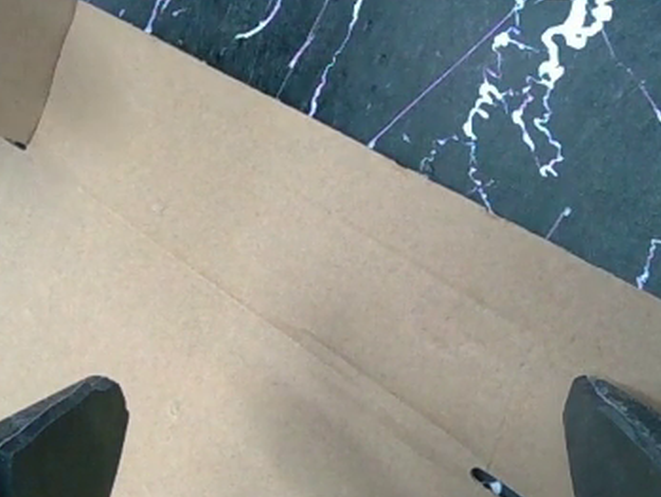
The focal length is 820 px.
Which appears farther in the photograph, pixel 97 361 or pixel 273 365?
pixel 97 361

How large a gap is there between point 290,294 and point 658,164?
88mm

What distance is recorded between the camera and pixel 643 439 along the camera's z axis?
106mm

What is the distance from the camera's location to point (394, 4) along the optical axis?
0.188 m

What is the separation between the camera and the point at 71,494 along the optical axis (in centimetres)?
12.5

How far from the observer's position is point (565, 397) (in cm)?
15.3

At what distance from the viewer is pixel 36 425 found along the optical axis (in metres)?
0.117

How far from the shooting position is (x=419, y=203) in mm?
177

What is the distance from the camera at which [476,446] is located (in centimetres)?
16.2

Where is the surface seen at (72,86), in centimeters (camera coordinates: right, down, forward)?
(-7.7, -4.8, 25.4)

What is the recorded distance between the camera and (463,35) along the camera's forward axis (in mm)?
176

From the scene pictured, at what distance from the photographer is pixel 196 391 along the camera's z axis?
0.690ft

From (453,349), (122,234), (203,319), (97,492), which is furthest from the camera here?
(122,234)

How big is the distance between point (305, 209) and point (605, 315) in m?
0.076

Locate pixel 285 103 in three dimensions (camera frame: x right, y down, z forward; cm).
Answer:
(-1.1, -3.5, 20.4)

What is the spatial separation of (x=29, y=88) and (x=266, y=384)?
12.4 centimetres

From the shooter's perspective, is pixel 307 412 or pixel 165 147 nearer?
pixel 307 412

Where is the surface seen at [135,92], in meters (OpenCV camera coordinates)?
(-0.054, -0.043, 0.237)

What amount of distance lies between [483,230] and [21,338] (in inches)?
6.19

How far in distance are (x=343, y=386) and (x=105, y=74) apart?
0.122 metres

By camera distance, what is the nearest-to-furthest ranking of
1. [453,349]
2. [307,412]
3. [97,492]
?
[97,492] < [453,349] < [307,412]
